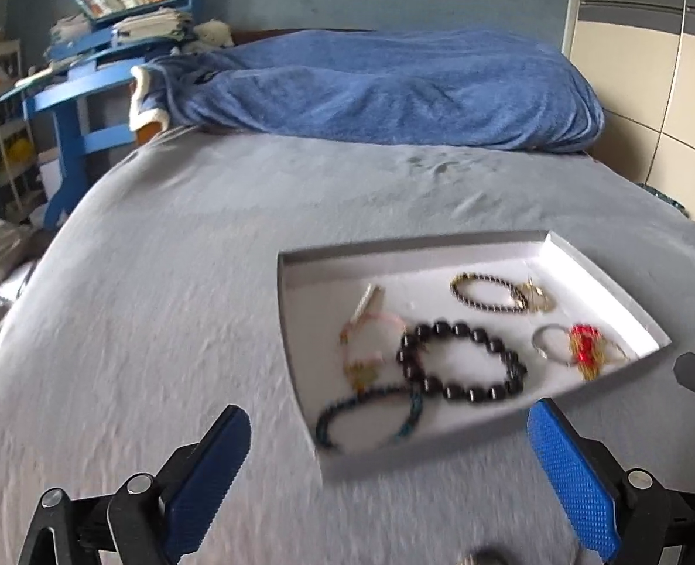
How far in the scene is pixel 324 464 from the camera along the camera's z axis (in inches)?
6.10

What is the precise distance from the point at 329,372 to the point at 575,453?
0.602ft

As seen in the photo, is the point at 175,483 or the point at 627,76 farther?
the point at 627,76

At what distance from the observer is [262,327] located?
27.8 centimetres

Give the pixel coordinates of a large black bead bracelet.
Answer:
(461, 360)

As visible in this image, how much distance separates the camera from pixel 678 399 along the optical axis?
196 millimetres

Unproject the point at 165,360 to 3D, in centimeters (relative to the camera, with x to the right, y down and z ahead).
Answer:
(-13.8, 5.5, 24.4)

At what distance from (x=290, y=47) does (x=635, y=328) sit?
1.216 meters

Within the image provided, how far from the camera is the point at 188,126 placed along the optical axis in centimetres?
82.3

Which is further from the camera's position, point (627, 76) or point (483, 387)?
point (627, 76)

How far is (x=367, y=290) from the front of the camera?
0.309m

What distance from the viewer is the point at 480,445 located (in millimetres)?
188

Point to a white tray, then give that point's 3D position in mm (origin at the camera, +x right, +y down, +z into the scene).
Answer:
(596, 273), at (245, -13, 297)

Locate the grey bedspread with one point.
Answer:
(157, 331)

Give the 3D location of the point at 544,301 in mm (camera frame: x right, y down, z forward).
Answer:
(181, 15, 299)

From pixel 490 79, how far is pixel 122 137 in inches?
60.90

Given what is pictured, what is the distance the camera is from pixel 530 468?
0.563ft

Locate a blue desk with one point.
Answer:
[75, 91]

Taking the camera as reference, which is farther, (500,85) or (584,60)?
(584,60)

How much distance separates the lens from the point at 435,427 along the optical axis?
20.0cm

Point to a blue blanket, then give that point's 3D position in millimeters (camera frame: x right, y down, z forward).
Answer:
(391,91), at (104, -514, 869)

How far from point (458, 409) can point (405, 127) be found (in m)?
0.841
